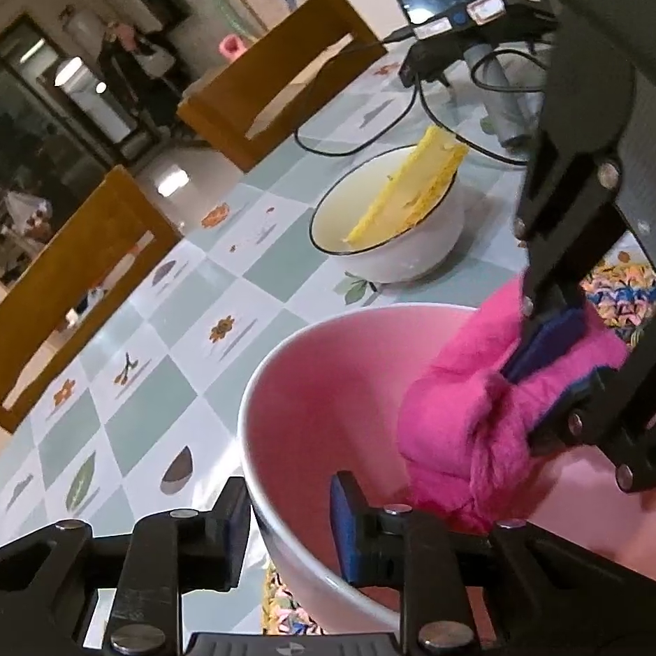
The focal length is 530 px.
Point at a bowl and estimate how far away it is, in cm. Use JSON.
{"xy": [339, 410], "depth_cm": 19.9}
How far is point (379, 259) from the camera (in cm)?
32.2
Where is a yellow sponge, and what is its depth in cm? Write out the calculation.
Position in the image: (413, 193)
Edges: (388, 180), (429, 212)
Apparent span = sqrt((429 - 388)**2 + (212 - 180)**2) = 52 px
Physical span ~ 3.0 cm
Distance = focal length * physical span / apparent span = 530 * 3.0 / 52 = 30.6 cm
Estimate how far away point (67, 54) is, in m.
3.916
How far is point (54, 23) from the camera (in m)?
3.704
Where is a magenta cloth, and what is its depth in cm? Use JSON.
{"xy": [463, 426], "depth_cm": 17.1}
